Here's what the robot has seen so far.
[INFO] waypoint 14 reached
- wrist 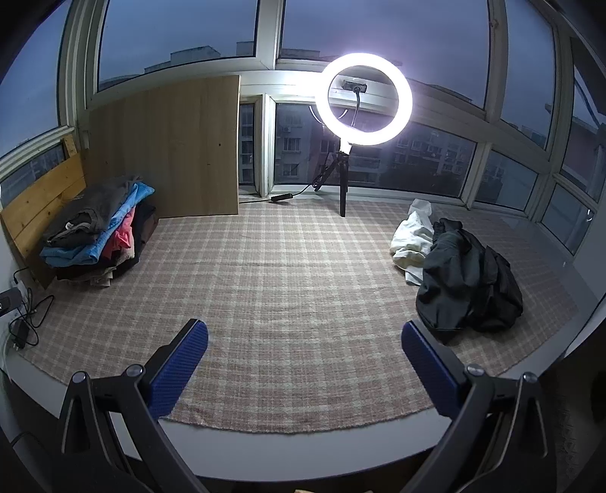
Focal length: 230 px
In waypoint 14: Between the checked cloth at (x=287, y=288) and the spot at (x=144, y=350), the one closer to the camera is the spot at (x=144, y=350).
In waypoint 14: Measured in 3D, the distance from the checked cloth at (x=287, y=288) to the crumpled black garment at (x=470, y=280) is 37.4 centimetres.
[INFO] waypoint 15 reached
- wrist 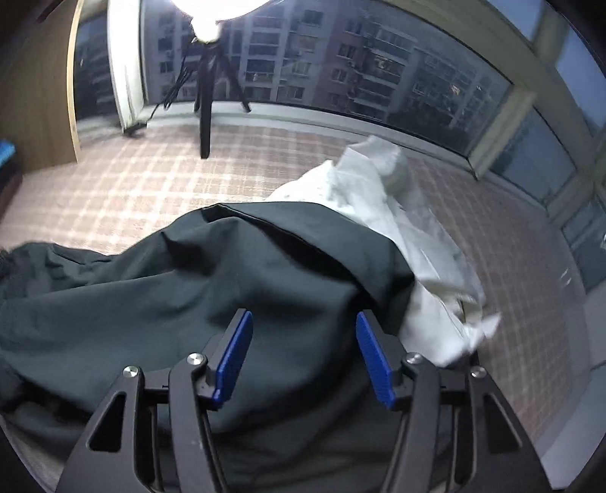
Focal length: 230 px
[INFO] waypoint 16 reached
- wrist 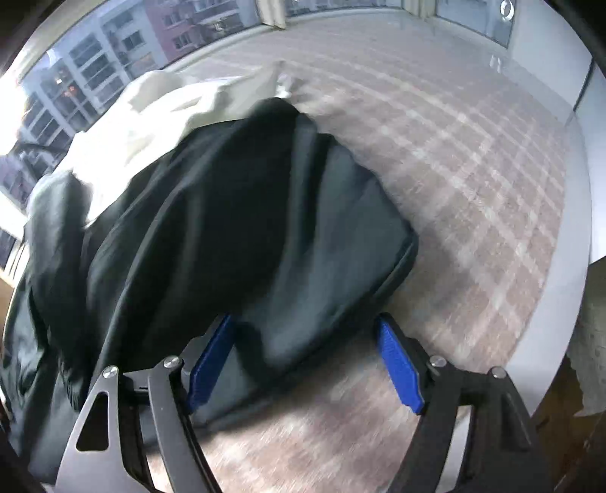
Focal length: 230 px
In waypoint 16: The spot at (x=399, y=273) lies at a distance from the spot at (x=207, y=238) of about 9.5 centimetres.
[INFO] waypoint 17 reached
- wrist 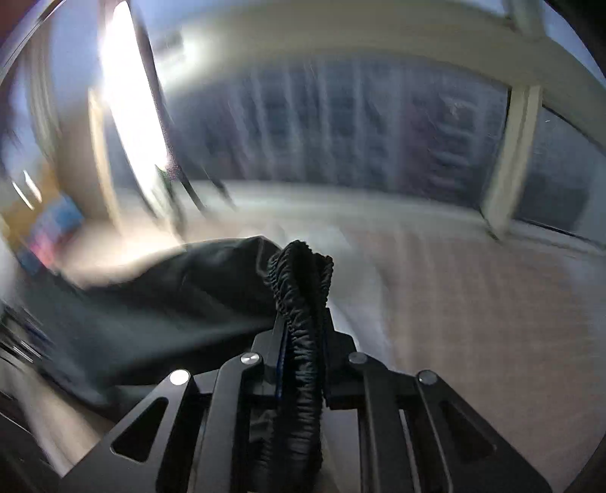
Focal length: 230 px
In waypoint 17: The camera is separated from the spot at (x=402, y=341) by 25.7 centimetres.
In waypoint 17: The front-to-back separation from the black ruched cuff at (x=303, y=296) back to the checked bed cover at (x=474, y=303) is 17.4 centimetres.
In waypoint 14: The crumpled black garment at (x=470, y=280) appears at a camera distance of 38.4 centimetres.
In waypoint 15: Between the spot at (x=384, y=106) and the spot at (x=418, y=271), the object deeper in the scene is the spot at (x=384, y=106).
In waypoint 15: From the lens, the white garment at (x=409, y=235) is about 24.9 centimetres away.
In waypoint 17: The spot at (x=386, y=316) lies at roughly 28.8 centimetres from the camera.
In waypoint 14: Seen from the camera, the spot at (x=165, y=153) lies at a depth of 53.7 centimetres.
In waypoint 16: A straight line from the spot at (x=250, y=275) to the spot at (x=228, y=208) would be 3.7 centimetres long.
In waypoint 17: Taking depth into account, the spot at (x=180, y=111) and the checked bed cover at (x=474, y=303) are 65.9 centimetres apart.
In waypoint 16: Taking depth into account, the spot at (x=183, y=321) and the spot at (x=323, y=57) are 40.7 centimetres apart.
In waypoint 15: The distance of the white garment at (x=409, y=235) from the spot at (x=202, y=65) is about 36.6 centimetres.
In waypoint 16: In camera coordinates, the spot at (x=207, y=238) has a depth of 11.3 centimetres.
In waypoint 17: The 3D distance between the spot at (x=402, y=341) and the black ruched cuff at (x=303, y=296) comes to 21.6 centimetres.
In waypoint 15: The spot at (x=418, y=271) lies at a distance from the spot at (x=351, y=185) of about 12.0 centimetres.
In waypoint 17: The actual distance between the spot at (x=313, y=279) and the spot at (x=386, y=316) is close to 22.0 centimetres.
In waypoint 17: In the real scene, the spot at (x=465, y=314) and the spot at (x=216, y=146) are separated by 57.5 centimetres, point to point.
